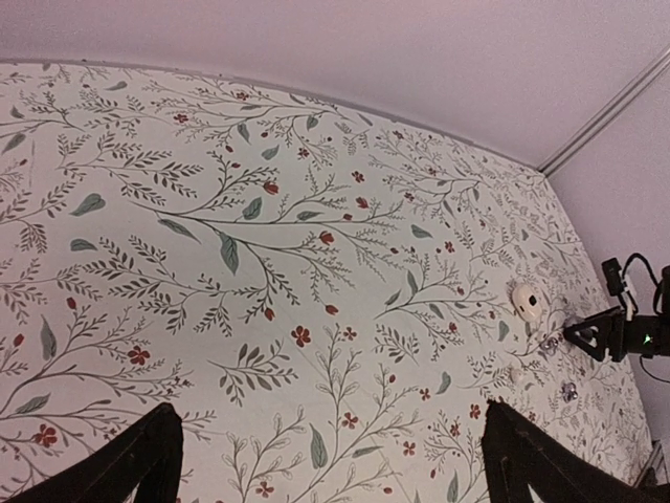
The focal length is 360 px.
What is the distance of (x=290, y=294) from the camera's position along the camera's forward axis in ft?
0.975

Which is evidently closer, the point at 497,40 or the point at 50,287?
the point at 50,287

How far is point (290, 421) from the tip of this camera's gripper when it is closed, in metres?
0.169

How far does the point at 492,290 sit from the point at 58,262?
467 millimetres

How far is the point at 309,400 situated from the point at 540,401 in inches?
12.17

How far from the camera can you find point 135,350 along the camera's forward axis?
0.217 meters

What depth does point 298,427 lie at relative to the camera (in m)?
0.242

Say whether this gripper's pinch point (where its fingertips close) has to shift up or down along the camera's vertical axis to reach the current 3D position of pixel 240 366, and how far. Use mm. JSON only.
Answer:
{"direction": "down", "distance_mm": 36}

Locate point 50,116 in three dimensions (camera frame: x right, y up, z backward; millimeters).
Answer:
(-285, 132, -269)

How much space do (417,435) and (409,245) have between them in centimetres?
20.5

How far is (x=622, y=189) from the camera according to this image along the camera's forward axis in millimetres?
627

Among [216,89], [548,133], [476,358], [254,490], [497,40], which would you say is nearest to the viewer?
[254,490]

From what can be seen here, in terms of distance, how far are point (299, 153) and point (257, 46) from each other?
163 mm

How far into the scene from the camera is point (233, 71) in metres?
0.425

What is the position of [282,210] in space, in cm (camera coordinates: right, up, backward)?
(-4.8, 3.5, -34.1)

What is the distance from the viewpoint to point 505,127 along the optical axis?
2.119 feet

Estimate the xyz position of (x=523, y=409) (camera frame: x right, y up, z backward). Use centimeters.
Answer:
(22.5, -19.0, -34.8)

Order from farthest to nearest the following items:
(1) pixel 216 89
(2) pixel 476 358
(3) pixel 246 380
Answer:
(1) pixel 216 89
(2) pixel 476 358
(3) pixel 246 380

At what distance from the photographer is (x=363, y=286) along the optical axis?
0.337 meters

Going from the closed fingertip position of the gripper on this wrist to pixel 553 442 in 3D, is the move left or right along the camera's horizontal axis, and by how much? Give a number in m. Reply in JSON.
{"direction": "right", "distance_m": 0.053}

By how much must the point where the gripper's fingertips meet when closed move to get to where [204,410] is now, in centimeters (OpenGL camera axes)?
(-8.8, -6.1, -12.5)

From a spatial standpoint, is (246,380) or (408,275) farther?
(408,275)

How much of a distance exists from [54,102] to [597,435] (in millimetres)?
831

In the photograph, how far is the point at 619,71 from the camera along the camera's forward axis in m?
0.534

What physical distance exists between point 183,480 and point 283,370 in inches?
4.41

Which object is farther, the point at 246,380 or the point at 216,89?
the point at 216,89

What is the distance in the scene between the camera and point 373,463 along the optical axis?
0.249 metres
